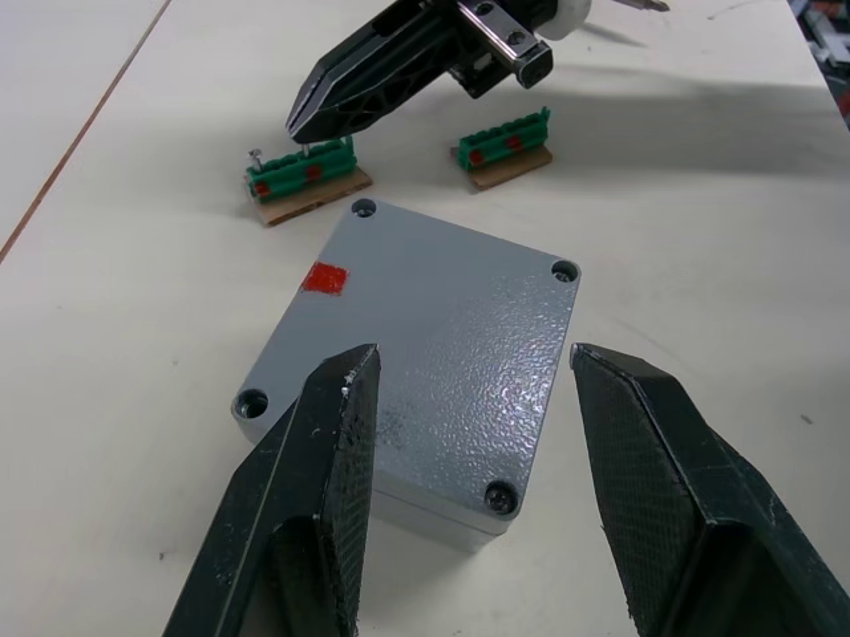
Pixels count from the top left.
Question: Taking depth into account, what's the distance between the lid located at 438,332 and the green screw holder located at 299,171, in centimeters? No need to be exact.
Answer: 12 cm.

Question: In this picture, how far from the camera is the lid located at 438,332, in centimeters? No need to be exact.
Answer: 14 cm.

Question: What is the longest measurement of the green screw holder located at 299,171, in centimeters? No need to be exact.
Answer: 5 cm.

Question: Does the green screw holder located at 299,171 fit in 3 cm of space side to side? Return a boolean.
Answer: True

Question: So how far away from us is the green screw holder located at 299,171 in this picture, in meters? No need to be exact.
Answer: 0.22 m.

